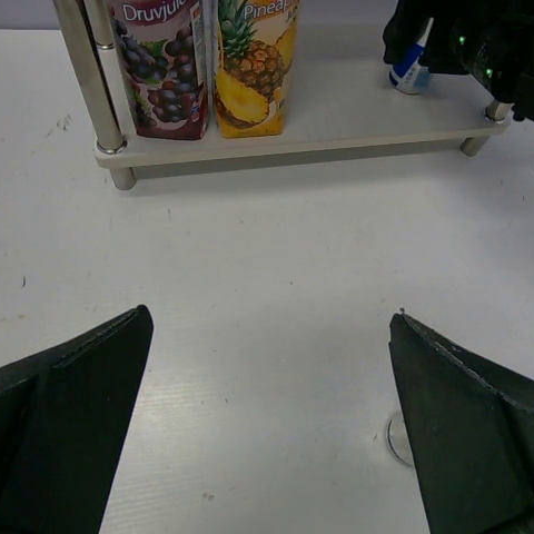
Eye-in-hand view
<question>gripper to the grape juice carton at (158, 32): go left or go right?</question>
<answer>I'm going with left.</answer>
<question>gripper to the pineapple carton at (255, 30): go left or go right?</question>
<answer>I'm going with left.</answer>
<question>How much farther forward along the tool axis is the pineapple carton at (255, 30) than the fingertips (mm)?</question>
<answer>294 mm along the approach axis.</answer>
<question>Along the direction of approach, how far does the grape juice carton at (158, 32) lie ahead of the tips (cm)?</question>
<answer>Roughly 27.7 cm ahead of the tips.</answer>
